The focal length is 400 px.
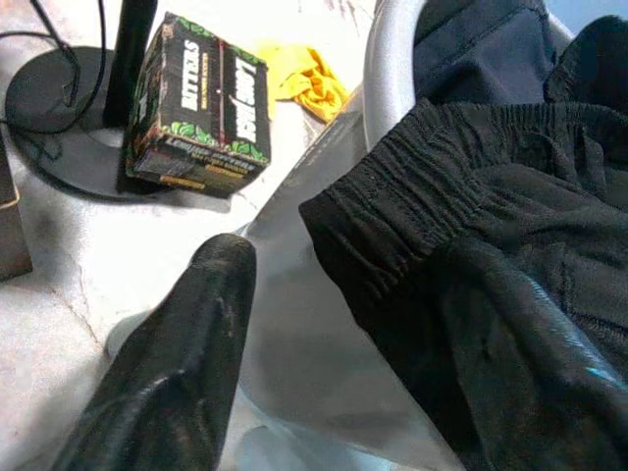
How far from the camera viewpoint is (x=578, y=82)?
27.6 cm

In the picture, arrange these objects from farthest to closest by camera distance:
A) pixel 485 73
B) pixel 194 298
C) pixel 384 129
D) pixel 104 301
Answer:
1. pixel 104 301
2. pixel 485 73
3. pixel 384 129
4. pixel 194 298

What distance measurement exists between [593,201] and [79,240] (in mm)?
704

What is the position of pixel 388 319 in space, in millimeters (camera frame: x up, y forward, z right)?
(-21, 101, 18)

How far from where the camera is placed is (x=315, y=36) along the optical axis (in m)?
1.136

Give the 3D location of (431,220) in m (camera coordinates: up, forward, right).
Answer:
(0.004, 0.102, 0.029)

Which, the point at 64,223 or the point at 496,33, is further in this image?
the point at 64,223

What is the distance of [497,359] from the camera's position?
0.228 ft

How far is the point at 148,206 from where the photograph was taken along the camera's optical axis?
28.23 inches

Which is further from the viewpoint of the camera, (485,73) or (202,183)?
(202,183)

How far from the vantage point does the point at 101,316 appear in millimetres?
624

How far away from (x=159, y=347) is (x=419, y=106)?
0.095 m

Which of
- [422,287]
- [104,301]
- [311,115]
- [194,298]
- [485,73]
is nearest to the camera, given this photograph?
[194,298]

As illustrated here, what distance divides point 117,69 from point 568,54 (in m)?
0.593

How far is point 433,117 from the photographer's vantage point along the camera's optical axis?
11.6 cm

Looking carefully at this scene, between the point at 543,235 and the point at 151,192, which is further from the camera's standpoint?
the point at 151,192

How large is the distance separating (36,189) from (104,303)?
213 mm

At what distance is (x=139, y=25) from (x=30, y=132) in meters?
0.265

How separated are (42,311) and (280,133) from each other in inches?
23.49

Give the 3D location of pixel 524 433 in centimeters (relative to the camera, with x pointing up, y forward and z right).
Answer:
(-3.2, 6.3, 3.3)

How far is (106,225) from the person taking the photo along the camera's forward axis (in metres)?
0.671

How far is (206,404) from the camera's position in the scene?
0.063 meters

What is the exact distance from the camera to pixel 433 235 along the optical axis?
0.329 feet
